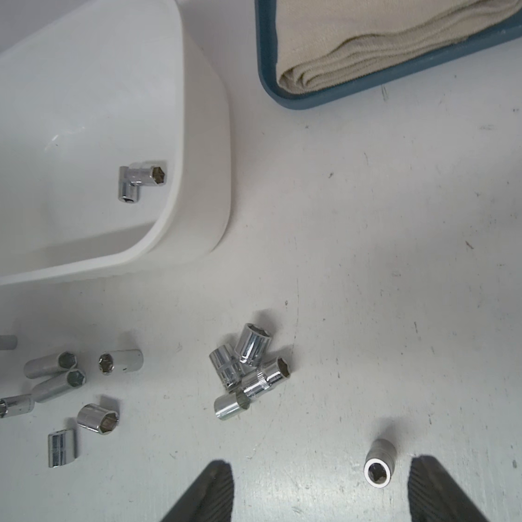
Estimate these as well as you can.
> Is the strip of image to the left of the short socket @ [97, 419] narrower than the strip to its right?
Yes.
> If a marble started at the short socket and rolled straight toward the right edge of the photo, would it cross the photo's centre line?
Yes.
